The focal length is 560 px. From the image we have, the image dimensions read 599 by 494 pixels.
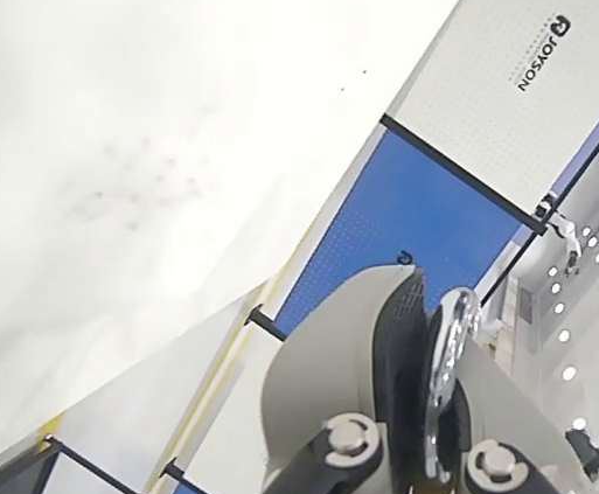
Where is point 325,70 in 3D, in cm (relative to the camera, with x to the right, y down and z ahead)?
(1.9, -12.0, 40.7)

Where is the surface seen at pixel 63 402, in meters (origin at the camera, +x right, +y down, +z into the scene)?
(-0.159, 0.106, 0.411)

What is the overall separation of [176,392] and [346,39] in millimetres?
3834

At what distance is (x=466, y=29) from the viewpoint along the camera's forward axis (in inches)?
120.01

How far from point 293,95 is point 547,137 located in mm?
2983

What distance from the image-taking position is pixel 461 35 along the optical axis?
10.049 feet

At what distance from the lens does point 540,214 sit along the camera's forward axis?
3127 mm

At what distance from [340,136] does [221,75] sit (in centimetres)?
26.9

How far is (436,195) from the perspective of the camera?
333.7 centimetres

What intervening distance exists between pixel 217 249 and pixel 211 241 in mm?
21

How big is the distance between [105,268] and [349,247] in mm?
3349

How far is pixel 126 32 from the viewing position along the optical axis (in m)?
0.223

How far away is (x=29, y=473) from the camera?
7.726 feet

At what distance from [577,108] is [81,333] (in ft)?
10.188

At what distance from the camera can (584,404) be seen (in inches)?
392.52

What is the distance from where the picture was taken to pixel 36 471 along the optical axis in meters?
2.401

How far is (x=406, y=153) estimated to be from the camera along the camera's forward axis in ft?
11.013

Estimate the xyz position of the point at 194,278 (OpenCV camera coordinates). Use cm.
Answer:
(-7.9, 2.5, 46.1)
